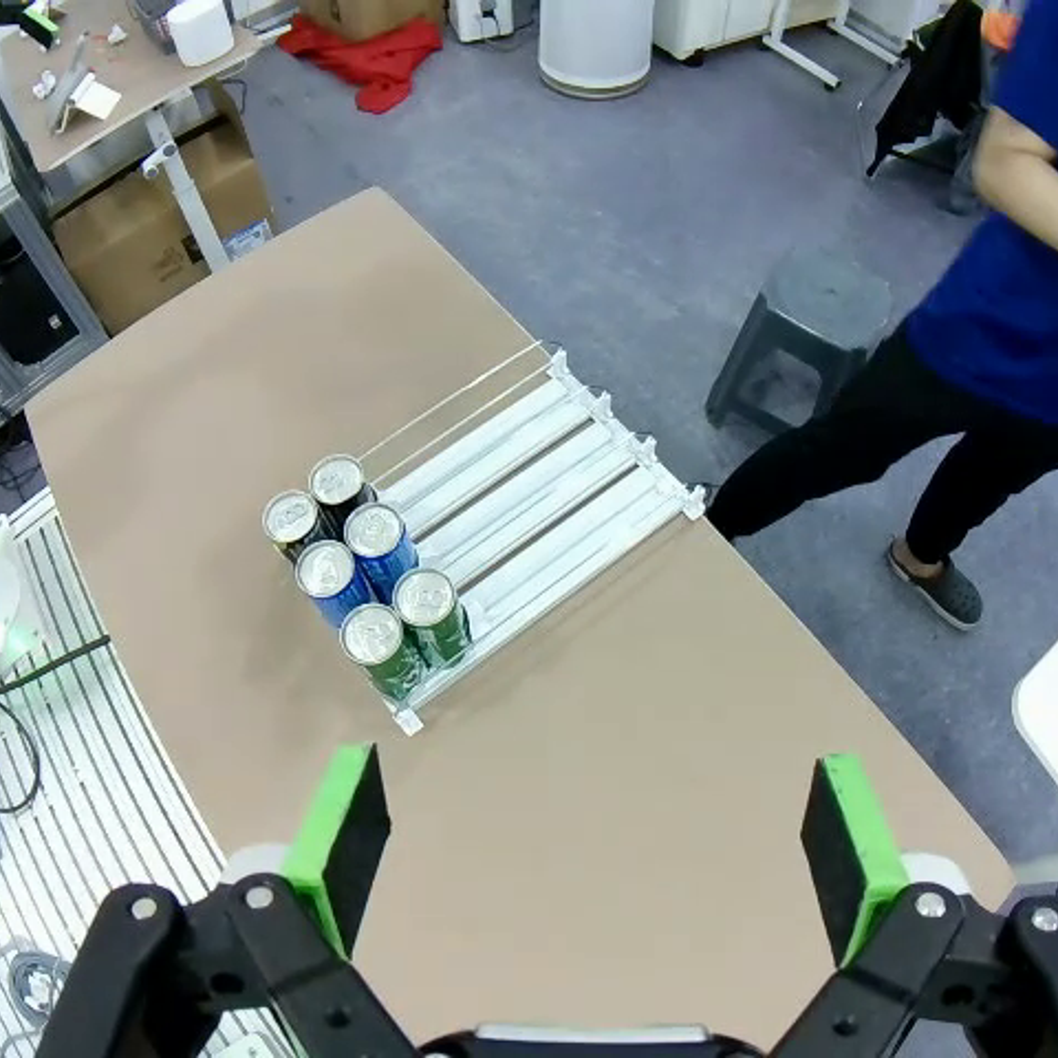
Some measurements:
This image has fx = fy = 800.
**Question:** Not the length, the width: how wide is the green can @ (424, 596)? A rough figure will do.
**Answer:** Roughly 0.05 meters

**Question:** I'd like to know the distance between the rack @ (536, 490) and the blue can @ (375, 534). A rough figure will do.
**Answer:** Roughly 0.22 meters

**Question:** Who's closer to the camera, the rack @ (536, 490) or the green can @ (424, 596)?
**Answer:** The green can

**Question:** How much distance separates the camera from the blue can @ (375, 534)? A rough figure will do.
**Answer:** Roughly 0.66 meters

